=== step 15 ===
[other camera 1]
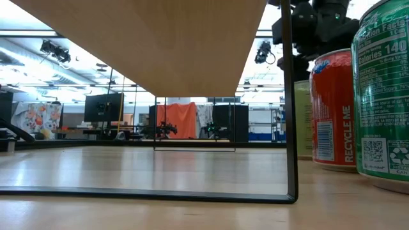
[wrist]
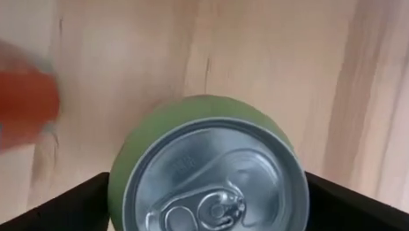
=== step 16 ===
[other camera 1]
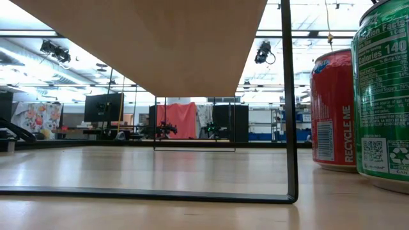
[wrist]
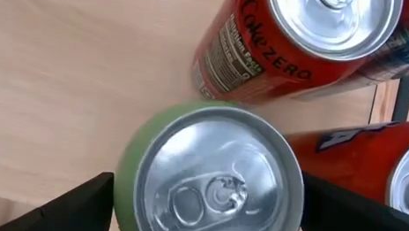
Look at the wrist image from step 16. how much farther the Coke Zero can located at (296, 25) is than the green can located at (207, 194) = 3.0 centimeters
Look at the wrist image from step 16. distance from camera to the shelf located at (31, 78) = 20.2 centimeters
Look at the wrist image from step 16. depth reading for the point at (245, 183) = 9.0 centimeters
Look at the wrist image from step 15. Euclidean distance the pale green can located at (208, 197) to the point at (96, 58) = 14.2 centimeters
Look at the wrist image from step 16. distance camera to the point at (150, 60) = 22.3 centimeters
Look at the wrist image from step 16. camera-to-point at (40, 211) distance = 6.8 centimeters
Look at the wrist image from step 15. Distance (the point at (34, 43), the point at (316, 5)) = 19.4 centimeters
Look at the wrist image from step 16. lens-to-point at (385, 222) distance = 6.8 centimeters
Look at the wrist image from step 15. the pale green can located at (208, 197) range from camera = 8.3 centimeters
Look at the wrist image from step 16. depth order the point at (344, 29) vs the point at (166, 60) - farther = the point at (166, 60)
